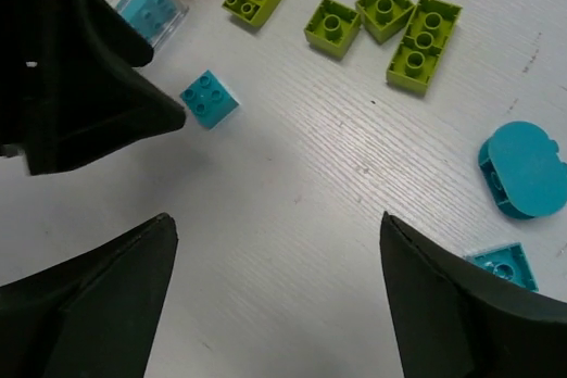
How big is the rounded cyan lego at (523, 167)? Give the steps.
Real size ≈ 6.2 cm
Opposite edges: (503, 126), (547, 216)
Apparent size = √((547 − 503)² + (216 − 126)²) = 100 px
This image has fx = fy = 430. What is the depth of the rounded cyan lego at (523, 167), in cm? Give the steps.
Depth = focal length × real size ÷ apparent size = 430 × 6.2 ÷ 100 = 26.7 cm
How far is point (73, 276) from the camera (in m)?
0.089
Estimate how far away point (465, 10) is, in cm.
32.4
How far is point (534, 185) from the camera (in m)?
0.266
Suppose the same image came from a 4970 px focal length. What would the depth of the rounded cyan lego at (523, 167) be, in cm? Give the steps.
Depth = focal length × real size ÷ apparent size = 4970 × 6.2 ÷ 100 = 308.1 cm
